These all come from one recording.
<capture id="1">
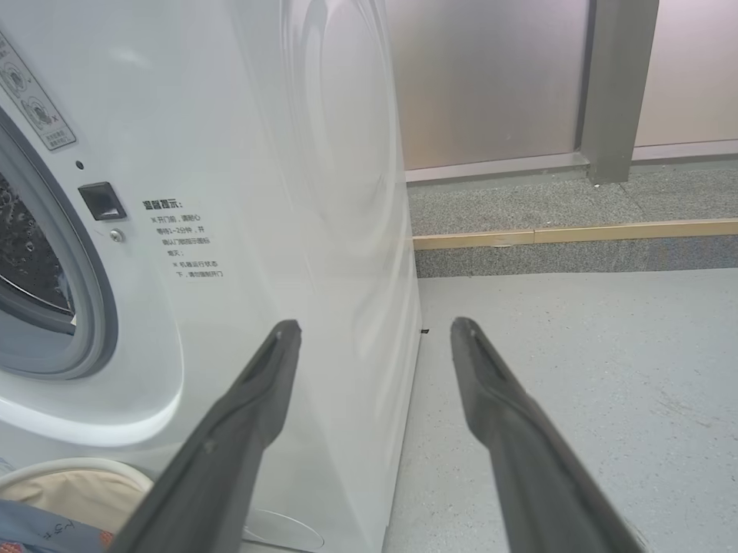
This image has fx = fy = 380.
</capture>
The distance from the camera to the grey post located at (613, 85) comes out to 33.2 in.
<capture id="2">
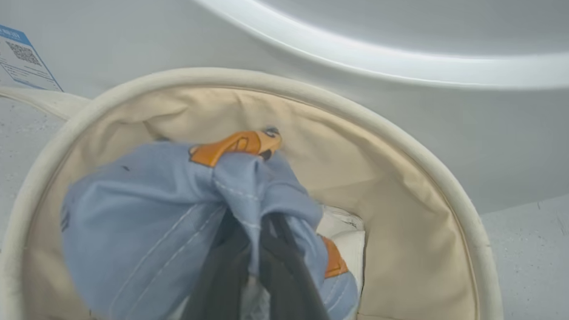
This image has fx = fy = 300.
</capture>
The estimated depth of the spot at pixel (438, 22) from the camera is 7.1 in.
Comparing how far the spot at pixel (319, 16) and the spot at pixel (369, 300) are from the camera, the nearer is the spot at pixel (319, 16).
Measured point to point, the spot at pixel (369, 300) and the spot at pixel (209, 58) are 9.2 in apart.
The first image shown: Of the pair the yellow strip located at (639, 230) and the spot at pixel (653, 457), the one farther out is the yellow strip located at (639, 230).
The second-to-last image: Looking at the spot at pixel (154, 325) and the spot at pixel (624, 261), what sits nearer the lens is the spot at pixel (154, 325).
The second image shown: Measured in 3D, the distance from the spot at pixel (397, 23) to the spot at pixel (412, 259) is 6.6 in.
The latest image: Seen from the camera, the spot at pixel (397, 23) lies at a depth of 7.3 in.
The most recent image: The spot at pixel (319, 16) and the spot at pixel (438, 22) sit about 2.7 in from each other.
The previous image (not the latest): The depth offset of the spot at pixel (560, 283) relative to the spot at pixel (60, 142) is 24.7 in.
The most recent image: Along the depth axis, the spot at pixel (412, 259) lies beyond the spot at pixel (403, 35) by 1.5 in.
